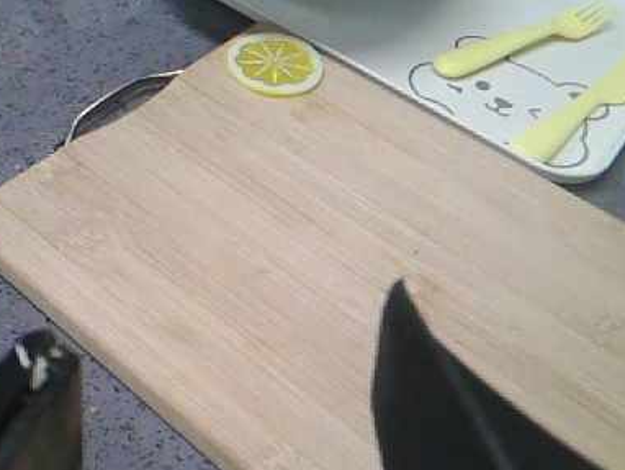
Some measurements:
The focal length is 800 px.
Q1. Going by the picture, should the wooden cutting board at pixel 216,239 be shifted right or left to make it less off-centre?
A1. right

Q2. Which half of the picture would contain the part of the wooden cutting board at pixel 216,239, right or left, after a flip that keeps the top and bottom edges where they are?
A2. right

